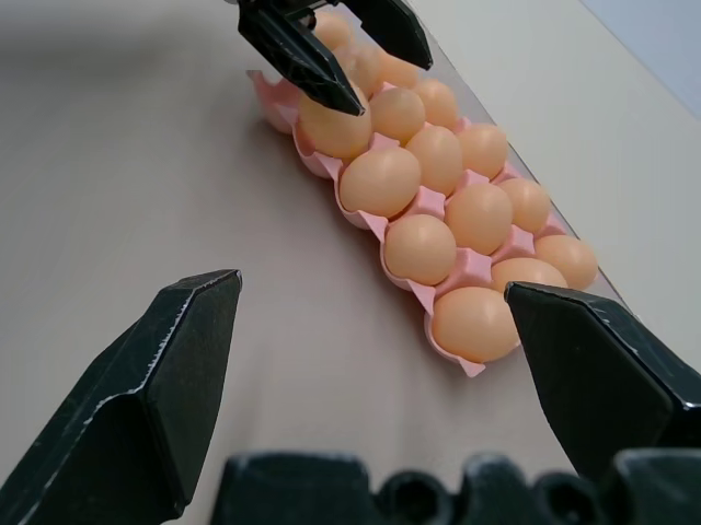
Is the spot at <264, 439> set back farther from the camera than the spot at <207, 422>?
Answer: yes
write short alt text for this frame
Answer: Wrist camera view of two black grippers around a pink tray of eggs.
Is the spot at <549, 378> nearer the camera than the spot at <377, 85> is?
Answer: yes
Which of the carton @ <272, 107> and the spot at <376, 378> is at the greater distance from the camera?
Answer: The carton @ <272, 107> is further.
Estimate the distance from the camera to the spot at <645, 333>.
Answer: 6.7 cm from the camera.
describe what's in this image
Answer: A pink tray full of light brown eggs sits on a pale surface, with black gripper fingers in the foreground and another black gripper reaching over the far end of the tray.
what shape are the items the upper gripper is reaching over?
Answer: Rounded ovals
